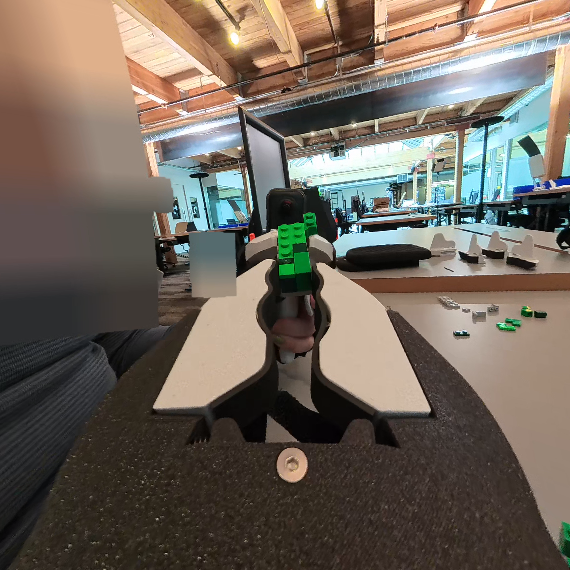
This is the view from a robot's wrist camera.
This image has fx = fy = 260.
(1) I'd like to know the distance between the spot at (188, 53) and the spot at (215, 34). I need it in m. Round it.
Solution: Approx. 0.60 m
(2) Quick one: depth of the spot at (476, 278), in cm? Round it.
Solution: Approx. 45 cm
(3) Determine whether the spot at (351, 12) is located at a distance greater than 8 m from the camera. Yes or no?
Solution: No
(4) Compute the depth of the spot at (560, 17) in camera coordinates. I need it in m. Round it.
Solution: Approx. 3.20 m
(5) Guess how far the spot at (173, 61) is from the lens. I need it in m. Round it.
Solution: Approx. 4.18 m
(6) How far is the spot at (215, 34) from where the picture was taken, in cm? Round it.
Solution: Approx. 371 cm
